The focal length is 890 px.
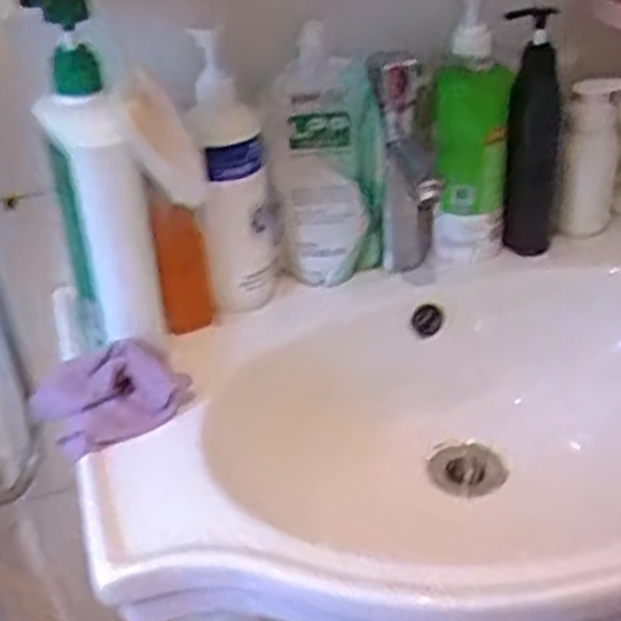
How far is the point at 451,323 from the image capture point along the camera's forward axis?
2.598 ft

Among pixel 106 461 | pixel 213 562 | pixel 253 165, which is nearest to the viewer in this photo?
pixel 213 562

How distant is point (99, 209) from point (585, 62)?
50.5 cm

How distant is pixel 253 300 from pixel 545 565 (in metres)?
0.348

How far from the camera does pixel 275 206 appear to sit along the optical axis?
2.552 feet

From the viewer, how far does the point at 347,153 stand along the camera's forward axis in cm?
75.0

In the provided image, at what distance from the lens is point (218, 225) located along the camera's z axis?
2.356ft

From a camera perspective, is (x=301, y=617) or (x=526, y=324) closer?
(x=301, y=617)

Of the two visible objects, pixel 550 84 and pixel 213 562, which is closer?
pixel 213 562

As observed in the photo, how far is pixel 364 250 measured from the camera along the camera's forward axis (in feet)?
2.652

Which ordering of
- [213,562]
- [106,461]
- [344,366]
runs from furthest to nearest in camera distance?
[344,366] → [106,461] → [213,562]

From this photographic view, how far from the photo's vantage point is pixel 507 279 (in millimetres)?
821

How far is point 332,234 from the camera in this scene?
2.586 feet

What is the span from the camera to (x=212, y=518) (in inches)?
22.49

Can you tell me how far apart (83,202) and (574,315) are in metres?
0.451

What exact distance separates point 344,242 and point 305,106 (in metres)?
0.126

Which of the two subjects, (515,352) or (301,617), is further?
(515,352)

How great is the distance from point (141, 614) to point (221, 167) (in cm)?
33.5

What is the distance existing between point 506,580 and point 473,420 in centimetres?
30.2

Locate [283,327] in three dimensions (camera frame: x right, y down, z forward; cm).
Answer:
(-2.4, 1.5, 78.9)

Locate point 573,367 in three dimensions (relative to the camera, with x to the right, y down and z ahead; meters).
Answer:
(0.242, 0.052, 0.817)

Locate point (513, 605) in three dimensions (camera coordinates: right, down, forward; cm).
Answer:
(11.7, 17.0, 51.2)

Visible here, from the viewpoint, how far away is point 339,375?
2.660 feet
